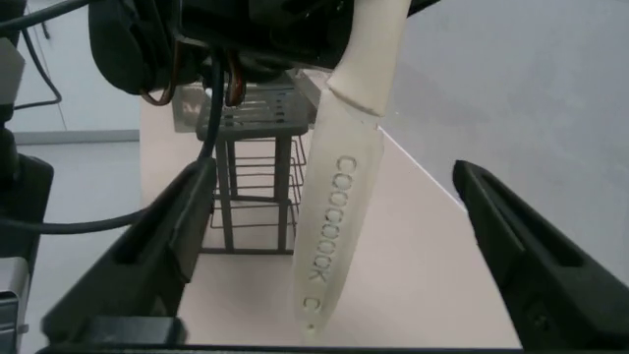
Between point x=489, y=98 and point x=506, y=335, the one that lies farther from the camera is point x=489, y=98.
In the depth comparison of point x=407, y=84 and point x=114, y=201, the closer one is point x=407, y=84.
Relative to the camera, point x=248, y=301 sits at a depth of 0.407m.
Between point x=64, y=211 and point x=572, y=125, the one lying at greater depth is point x=64, y=211.
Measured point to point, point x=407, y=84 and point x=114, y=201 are 1.362m apart.
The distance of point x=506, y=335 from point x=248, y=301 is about 0.371m.
